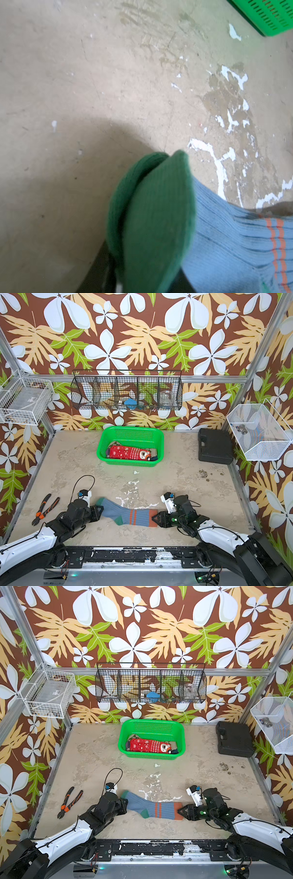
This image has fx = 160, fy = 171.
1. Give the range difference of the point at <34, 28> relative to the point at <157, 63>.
Approximately -0.049 m
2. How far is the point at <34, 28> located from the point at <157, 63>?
Approximately 0.088 m
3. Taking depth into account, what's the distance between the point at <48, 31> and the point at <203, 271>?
Approximately 0.178 m
